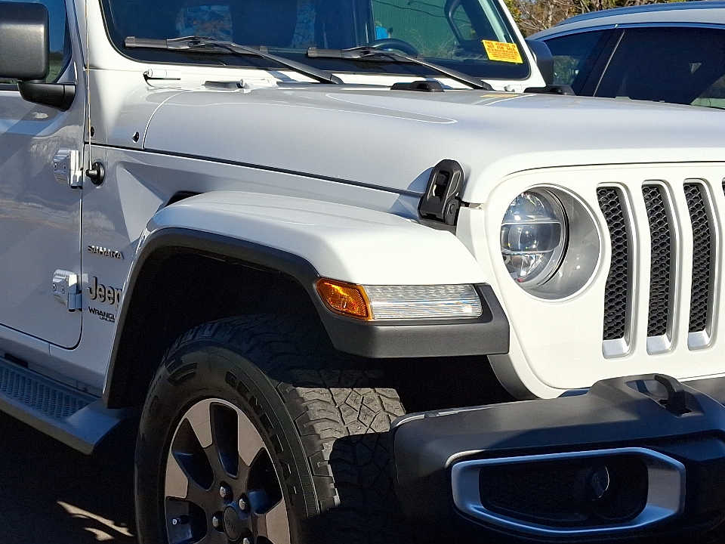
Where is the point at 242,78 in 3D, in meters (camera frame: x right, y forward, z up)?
(-0.37, 3.81, 0.59)

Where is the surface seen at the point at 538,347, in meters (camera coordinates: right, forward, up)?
(0.38, 2.67, -0.16)

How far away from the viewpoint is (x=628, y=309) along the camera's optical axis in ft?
9.12

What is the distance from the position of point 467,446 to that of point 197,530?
1027 millimetres

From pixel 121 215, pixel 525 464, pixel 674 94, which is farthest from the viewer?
pixel 674 94

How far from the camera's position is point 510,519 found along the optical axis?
2446 millimetres

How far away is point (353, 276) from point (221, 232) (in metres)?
0.46

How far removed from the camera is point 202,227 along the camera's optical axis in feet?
9.52

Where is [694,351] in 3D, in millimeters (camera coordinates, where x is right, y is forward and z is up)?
(773, 2876, -186)

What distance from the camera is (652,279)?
2828 millimetres

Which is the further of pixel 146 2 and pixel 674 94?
pixel 674 94

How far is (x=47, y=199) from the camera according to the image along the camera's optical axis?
3903 mm

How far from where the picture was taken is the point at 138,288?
3.20m

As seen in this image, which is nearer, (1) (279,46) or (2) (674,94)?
(1) (279,46)

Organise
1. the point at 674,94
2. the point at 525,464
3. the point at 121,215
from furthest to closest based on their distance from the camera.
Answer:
the point at 674,94 → the point at 121,215 → the point at 525,464

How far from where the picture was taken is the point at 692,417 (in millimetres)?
2464

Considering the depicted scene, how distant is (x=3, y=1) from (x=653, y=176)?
2324 millimetres

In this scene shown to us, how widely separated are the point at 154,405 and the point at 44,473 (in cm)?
208

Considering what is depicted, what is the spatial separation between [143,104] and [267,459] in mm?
1242

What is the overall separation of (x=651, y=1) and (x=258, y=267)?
58.0 feet

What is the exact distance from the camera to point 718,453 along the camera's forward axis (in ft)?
8.00

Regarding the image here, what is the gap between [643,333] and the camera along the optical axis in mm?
2797
